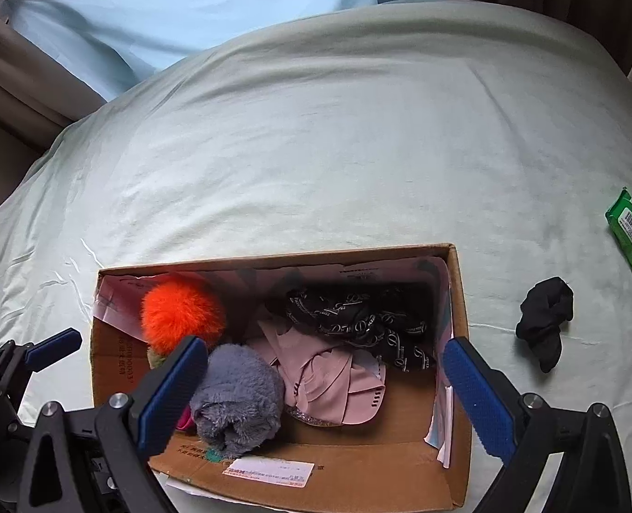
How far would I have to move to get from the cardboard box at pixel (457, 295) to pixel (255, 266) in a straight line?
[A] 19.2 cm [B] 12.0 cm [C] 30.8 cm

[B]

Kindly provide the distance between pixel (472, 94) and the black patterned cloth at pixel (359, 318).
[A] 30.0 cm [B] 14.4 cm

[A]

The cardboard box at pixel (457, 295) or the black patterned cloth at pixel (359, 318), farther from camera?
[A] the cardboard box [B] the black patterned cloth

[B]

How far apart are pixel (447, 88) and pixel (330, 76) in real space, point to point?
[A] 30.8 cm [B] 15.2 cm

[B]

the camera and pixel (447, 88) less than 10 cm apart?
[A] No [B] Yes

[A]

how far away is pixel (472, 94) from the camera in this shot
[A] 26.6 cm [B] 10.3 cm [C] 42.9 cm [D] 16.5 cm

[A]

